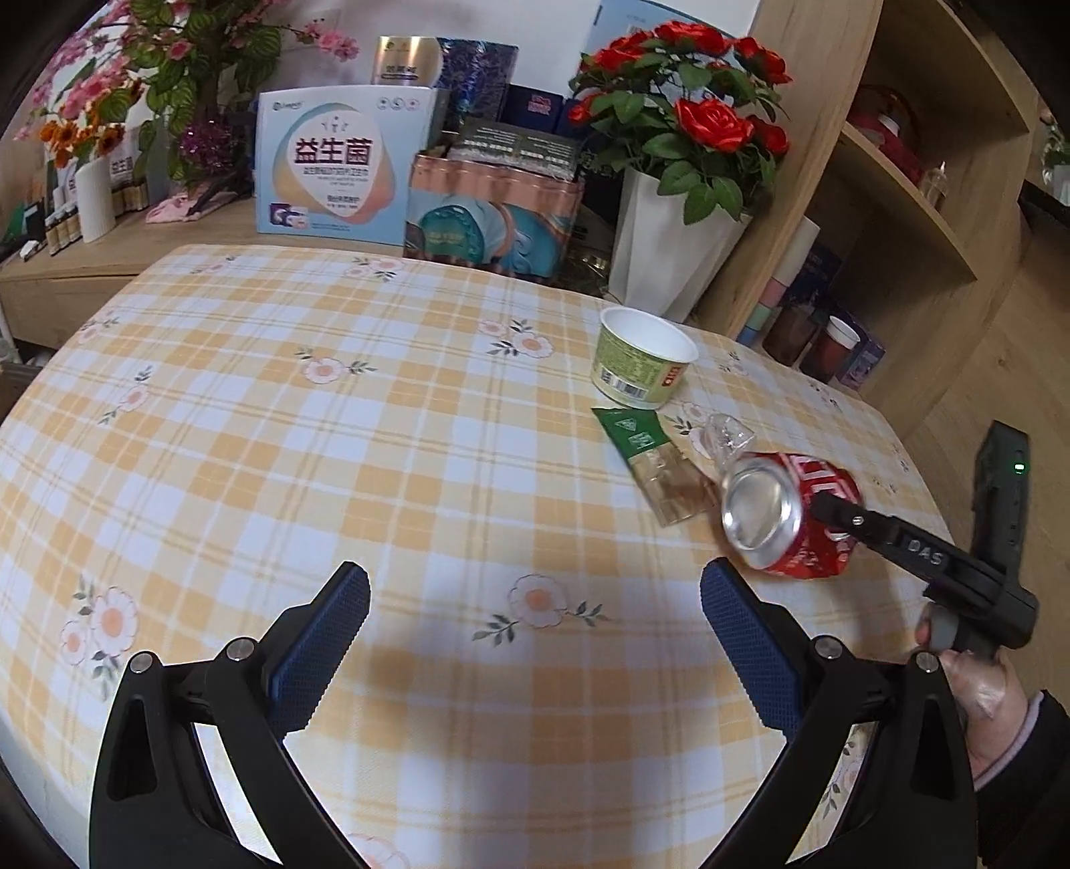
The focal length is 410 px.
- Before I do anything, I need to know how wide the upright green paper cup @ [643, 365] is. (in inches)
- about 2.8 inches
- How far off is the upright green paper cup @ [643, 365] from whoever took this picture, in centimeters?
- about 29.3 centimeters
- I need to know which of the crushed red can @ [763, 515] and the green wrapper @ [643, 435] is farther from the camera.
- the green wrapper
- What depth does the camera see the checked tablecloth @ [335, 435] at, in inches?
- about 9.3 inches
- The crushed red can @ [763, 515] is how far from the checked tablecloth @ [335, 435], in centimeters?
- about 26.4 centimeters
